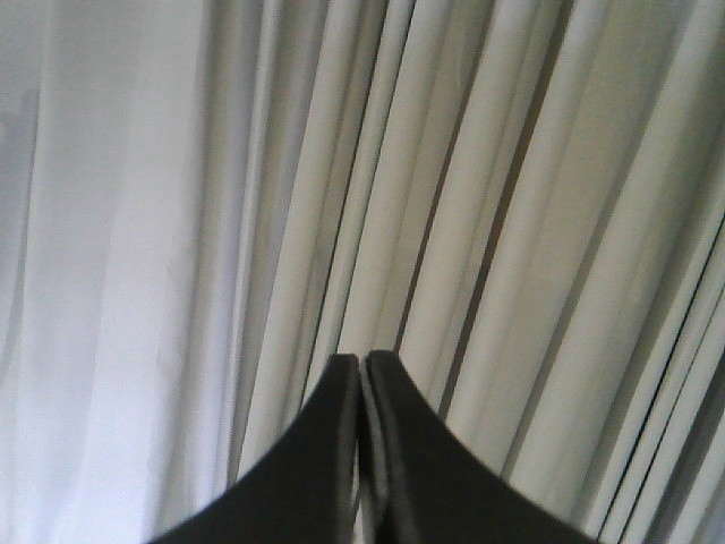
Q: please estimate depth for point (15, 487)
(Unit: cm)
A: 94.7 centimeters
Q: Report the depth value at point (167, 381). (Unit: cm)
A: 93.3 centimeters
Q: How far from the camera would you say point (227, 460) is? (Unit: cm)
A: 106.8 centimeters
